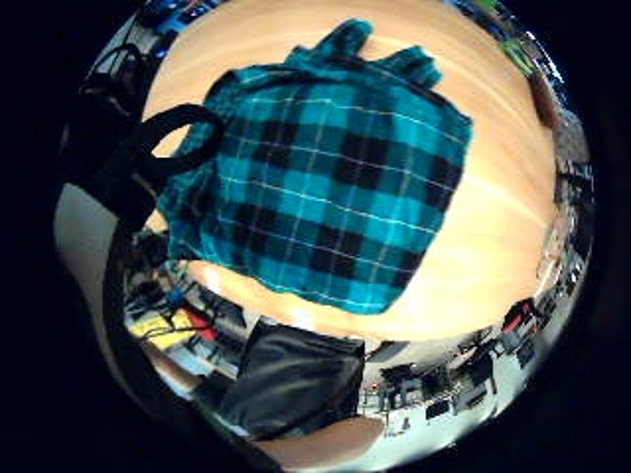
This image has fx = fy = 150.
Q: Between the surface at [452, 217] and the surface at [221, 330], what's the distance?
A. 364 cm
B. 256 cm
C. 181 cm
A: B.
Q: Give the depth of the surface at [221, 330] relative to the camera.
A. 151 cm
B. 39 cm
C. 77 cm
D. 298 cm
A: A.
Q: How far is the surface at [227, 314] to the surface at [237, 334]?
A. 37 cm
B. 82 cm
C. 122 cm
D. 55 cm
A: B.
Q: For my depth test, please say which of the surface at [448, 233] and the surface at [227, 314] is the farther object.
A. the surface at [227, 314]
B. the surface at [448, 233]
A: A.
